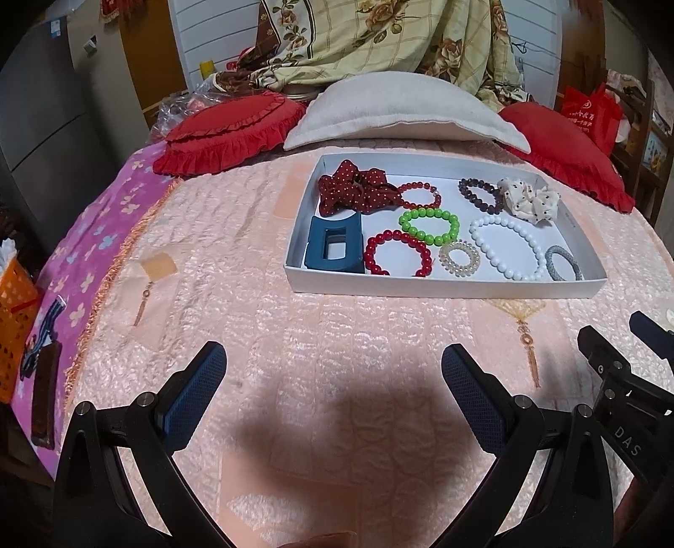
**What depth does the camera see the surface at <255, 63> at, in inches? Round it.**
27 in.

**How far away from the viewer does the surface at <272, 467> sit, in inches? Round it.**
5 in.

**How far is the surface at <200, 319> from me, looking through this camera, in inches? Round it.**
8 in.

**Find the real distance, not the image one, between the surface at <255, 63> and the surface at <243, 186>. Measure in inches. Round it.**
30 in.

